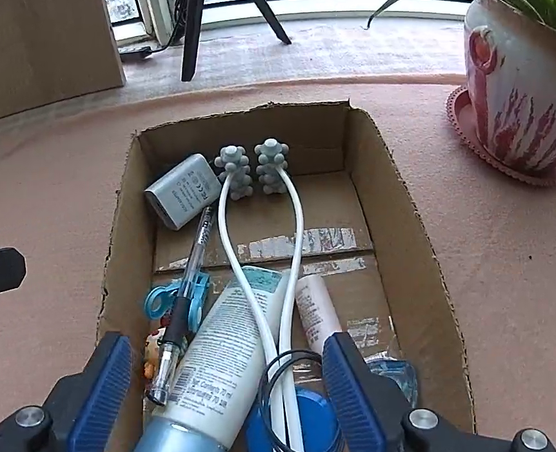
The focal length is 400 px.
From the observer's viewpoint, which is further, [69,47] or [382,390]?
[69,47]

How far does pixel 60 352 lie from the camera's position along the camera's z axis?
0.766ft

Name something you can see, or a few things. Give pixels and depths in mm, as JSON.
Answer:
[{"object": "white tube", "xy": [216, 363], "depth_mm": 195}]

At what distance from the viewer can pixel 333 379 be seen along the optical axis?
0.331 ft

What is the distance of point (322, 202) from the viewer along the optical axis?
30.0 cm

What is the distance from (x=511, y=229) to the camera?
286mm

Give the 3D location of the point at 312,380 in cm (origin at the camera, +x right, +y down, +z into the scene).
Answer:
(2.1, 8.7, 21.4)

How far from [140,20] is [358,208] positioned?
453 millimetres

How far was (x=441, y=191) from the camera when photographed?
0.312 metres

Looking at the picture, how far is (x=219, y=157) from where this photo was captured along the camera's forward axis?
273mm

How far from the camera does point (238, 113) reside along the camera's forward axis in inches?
10.92

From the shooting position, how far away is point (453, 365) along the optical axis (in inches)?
6.69

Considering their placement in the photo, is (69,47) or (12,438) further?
(69,47)

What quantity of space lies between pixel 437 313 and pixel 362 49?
15.25 inches

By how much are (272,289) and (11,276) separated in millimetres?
145

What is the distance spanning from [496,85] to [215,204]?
0.242m

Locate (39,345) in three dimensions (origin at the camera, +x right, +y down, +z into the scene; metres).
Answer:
(-0.166, 0.085, 0.236)

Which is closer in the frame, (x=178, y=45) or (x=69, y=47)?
(x=69, y=47)
